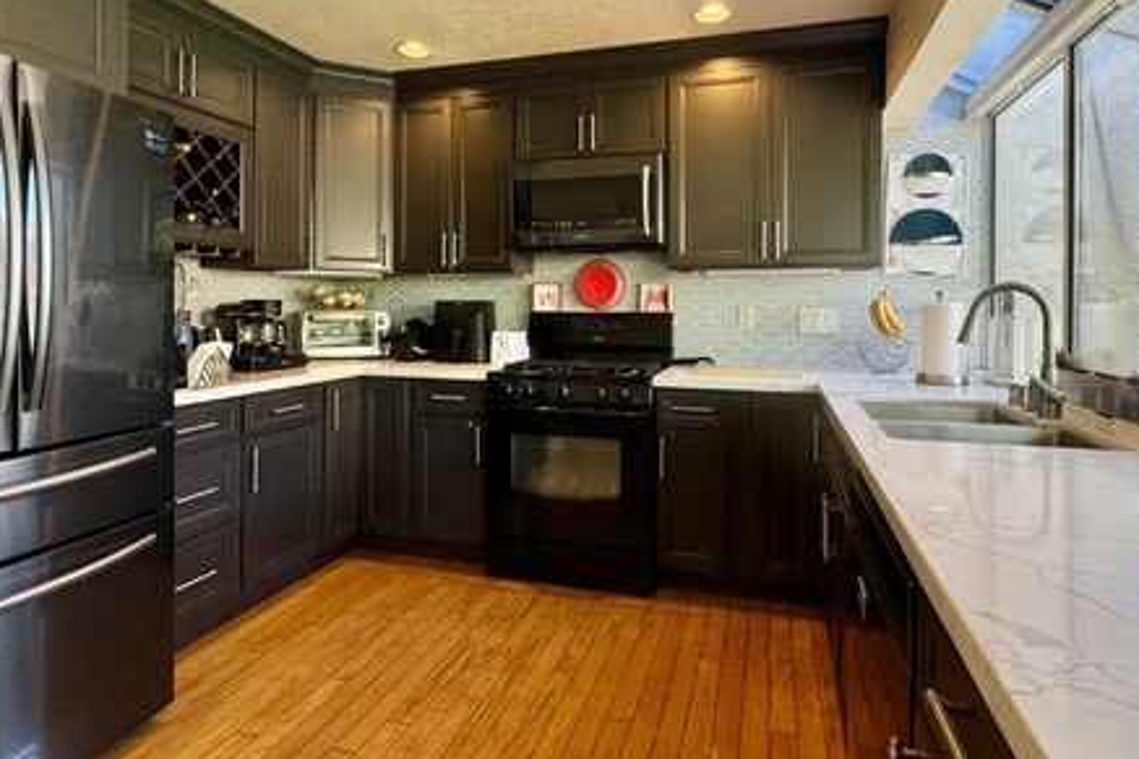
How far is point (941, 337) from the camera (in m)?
2.557
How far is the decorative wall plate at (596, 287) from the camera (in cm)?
333.2
